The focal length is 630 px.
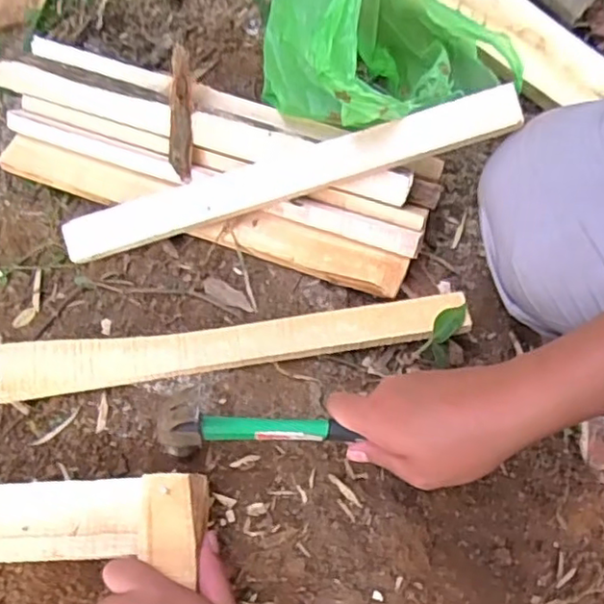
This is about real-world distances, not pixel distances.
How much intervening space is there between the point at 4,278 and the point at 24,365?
13.7 centimetres

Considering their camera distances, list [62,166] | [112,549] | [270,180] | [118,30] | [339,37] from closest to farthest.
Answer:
[112,549], [339,37], [270,180], [62,166], [118,30]

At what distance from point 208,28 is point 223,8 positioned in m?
0.026

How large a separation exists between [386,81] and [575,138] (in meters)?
0.222

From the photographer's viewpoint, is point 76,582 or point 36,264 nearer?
point 76,582

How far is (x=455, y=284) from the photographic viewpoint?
0.597m

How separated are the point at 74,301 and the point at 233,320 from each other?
0.148 meters

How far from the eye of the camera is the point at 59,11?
76.4cm

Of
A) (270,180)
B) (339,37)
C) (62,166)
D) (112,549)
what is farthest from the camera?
(62,166)

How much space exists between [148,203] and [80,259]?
0.271 feet

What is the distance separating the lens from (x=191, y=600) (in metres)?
0.398

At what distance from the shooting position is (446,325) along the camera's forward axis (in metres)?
0.530

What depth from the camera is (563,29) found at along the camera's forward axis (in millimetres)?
634

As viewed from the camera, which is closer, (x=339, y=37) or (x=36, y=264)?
(x=339, y=37)

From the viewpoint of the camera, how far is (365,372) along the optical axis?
548 mm

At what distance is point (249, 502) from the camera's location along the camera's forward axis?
0.494 metres

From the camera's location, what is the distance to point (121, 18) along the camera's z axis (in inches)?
29.21

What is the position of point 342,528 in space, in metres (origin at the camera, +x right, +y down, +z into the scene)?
(0.034, 0.185, 0.499)

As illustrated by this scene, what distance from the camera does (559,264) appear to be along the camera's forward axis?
0.471 m

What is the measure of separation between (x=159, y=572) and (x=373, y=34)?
0.526 metres

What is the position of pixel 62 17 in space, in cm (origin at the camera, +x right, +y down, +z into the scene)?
(-26.8, -31.4, 76.0)

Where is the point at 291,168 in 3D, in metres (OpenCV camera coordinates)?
(-0.008, -0.112, 0.559)

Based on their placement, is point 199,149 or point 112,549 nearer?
point 112,549
